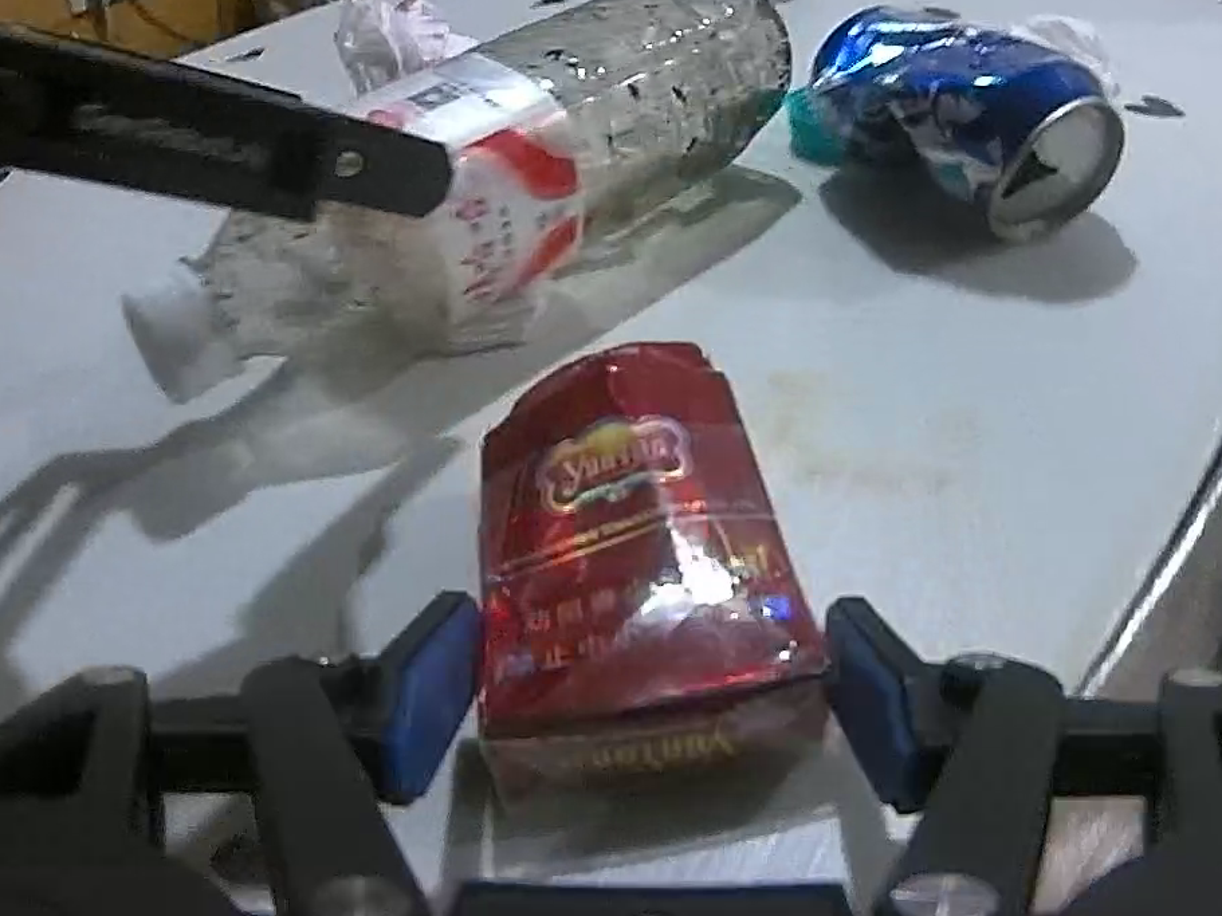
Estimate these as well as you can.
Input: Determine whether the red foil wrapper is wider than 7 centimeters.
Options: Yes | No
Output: No
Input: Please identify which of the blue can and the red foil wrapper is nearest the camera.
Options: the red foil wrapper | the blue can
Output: the red foil wrapper
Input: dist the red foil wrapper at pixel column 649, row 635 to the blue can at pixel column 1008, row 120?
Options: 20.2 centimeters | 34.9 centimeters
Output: 20.2 centimeters
